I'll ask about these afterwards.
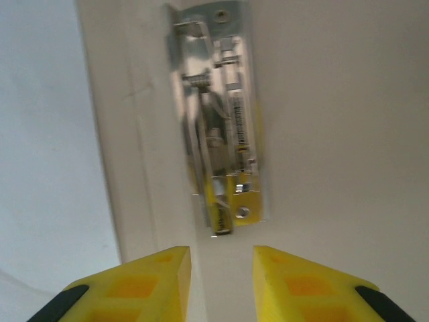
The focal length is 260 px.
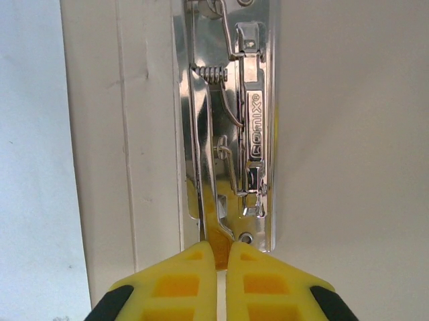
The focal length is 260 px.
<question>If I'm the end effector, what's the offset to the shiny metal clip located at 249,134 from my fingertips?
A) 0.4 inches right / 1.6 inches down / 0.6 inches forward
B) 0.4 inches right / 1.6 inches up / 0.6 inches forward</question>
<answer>B)</answer>
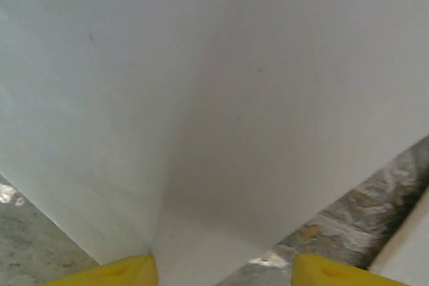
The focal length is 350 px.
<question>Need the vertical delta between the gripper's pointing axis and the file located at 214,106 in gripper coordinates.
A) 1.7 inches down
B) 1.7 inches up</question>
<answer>B)</answer>
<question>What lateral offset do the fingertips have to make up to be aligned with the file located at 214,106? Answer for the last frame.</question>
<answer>0.1 inches left</answer>
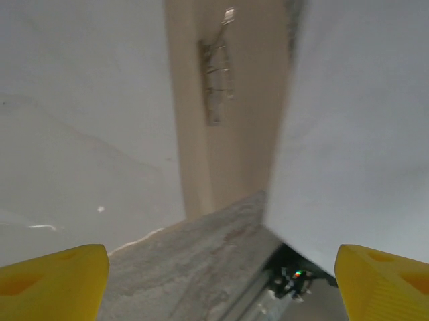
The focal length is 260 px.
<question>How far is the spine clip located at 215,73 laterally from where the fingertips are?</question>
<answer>0.3 inches left</answer>
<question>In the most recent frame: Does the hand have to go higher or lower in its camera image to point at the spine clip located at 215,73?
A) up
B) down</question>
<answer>A)</answer>
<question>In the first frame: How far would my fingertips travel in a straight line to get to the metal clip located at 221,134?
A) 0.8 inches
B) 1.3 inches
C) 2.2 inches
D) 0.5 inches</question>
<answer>C)</answer>
